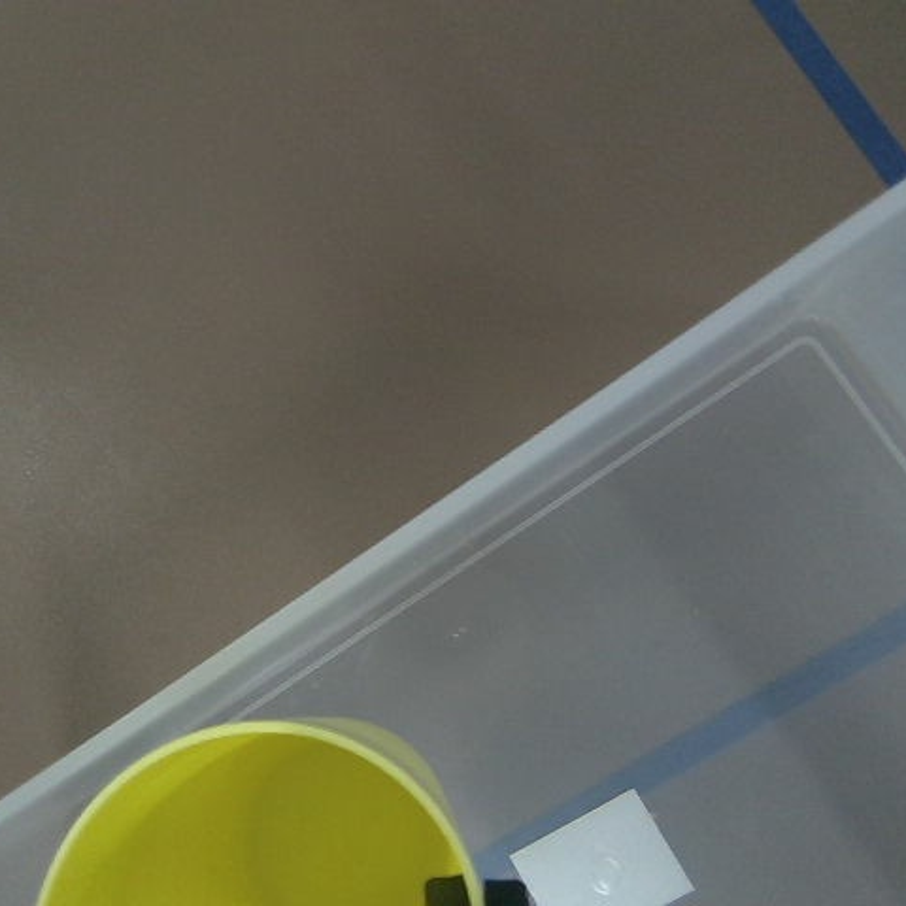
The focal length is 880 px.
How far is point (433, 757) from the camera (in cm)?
28.0
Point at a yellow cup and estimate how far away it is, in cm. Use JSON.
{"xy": [255, 812], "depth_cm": 23.1}
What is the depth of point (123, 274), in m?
0.304
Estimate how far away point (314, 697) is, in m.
0.286
